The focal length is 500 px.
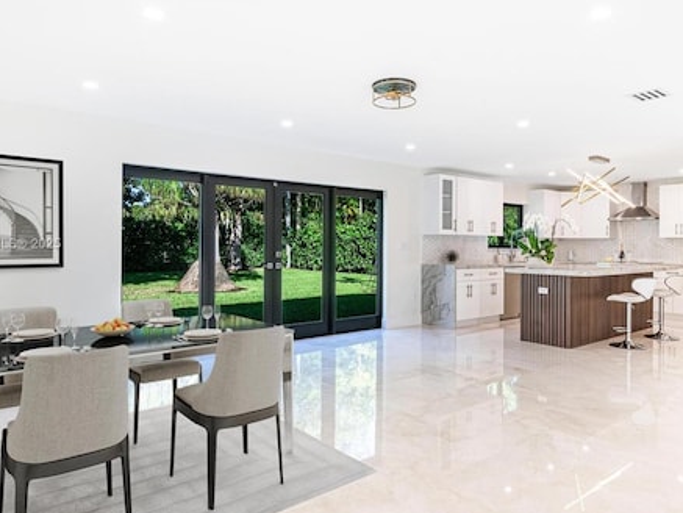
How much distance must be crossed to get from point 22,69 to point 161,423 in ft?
8.99

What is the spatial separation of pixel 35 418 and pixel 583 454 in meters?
2.88

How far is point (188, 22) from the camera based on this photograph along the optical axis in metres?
2.89

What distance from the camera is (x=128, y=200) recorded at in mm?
5366

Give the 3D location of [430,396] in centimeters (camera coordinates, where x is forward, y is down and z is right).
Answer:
(418, 116, 75)

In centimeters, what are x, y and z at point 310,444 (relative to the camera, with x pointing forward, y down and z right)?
(322, 119, -19)

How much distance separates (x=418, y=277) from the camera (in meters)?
7.89

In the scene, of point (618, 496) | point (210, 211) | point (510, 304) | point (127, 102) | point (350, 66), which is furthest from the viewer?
point (510, 304)

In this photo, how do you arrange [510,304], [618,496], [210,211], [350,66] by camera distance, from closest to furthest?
1. [618,496]
2. [350,66]
3. [210,211]
4. [510,304]

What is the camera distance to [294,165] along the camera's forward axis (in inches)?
252

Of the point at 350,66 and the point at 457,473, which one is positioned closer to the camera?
the point at 457,473

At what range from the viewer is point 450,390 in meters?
4.36

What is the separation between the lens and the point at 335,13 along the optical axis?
273 cm

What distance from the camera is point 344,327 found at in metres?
7.17

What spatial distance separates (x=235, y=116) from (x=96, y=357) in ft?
10.9

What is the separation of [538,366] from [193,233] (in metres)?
4.02

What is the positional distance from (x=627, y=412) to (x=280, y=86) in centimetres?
366

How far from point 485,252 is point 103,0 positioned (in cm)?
747

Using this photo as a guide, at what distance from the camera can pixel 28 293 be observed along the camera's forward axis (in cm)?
465

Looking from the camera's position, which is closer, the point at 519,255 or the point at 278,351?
the point at 278,351

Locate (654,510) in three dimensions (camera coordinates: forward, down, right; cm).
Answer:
(235, 120, 149)

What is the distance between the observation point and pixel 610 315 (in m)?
6.80

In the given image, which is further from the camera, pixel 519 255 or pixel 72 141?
pixel 519 255
